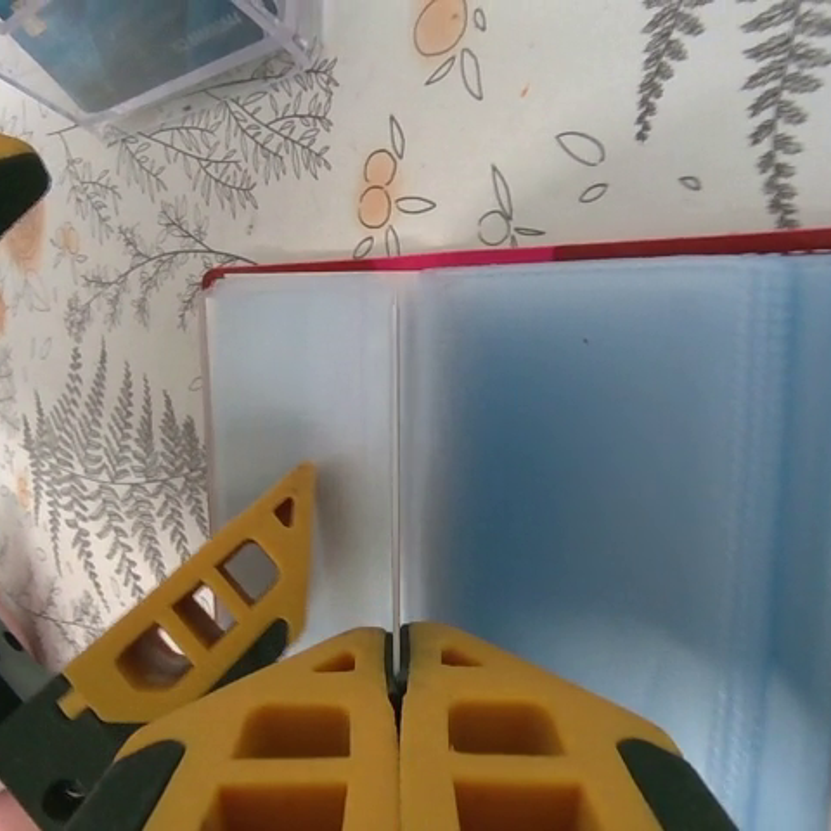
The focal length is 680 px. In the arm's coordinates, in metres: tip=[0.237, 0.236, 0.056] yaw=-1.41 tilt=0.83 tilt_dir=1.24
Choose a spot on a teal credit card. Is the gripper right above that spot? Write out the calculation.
Teal credit card: pixel (109, 51)
Spot straight below the gripper: (536, 594)
Offset right in the picture ≈ -0.119 m
Offset up in the picture ≈ 0.121 m
Picture right, in the arm's axes = (cos(yaw), sin(yaw)) = (cos(-1.41), sin(-1.41)) = (0.160, -0.987)
Picture up, in the arm's axes = (-sin(yaw), cos(yaw)) = (0.987, 0.160)
Move = offset right × picture right + offset up × picture up = -0.119 × (0.160, -0.987) + 0.121 × (0.987, 0.160) = (0.100, 0.137) m
Goal = tip + move = (0.237, 0.236) + (0.100, 0.137) = (0.337, 0.373) m
Distance to move = √(0.100² + 0.137²) = 0.170 m
Lined up (within 0.02 m)? 0.170 ≥ 0.02, so no
